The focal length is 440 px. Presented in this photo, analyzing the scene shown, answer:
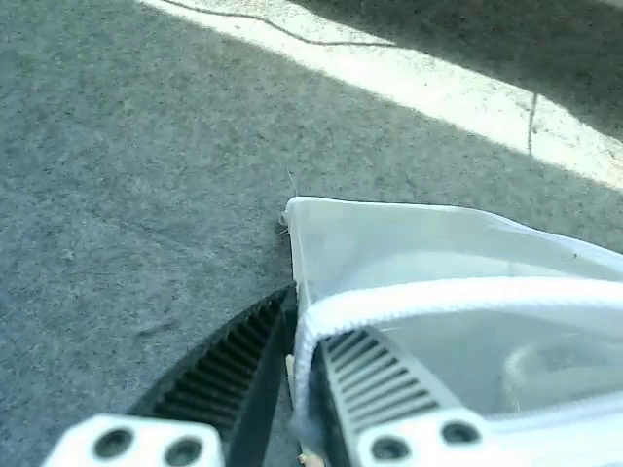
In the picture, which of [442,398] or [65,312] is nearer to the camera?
[442,398]

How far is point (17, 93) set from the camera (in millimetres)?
312

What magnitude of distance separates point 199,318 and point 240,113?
149 millimetres

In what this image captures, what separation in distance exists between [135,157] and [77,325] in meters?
0.119

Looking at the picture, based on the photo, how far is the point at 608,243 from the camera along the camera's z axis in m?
0.320

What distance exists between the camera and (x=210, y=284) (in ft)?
0.967

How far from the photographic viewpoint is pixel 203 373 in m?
0.097

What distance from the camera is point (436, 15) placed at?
349 millimetres

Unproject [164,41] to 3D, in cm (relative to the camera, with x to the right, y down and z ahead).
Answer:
(-11.0, -14.3, 32.9)

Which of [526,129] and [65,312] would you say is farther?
[526,129]

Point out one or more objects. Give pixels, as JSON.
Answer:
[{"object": "translucent white pouch", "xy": [458, 253]}]

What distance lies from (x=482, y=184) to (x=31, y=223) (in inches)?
12.37

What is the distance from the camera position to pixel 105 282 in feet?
0.953

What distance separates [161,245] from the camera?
0.977ft

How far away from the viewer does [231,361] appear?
0.102 metres

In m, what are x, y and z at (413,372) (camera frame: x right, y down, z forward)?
(0.022, 0.029, 0.093)

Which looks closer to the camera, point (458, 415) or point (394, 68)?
point (458, 415)

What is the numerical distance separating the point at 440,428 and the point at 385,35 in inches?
12.93
